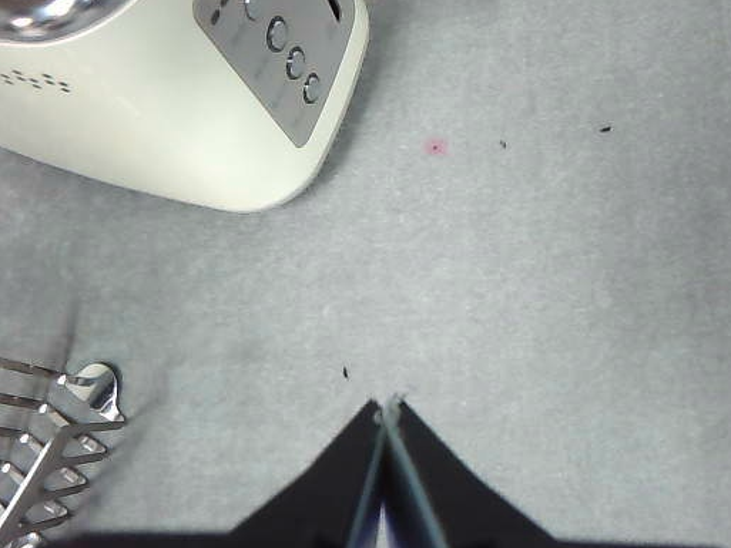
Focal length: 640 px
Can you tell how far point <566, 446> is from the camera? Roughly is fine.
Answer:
30 centimeters
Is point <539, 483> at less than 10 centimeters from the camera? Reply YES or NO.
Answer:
NO
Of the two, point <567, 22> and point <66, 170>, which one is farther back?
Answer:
Point <66, 170>
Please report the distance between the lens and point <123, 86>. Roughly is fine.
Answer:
23 centimeters
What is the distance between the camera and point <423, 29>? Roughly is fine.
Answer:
38 centimeters
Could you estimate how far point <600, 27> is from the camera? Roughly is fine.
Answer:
35 centimeters
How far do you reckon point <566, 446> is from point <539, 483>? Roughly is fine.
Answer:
2 centimeters
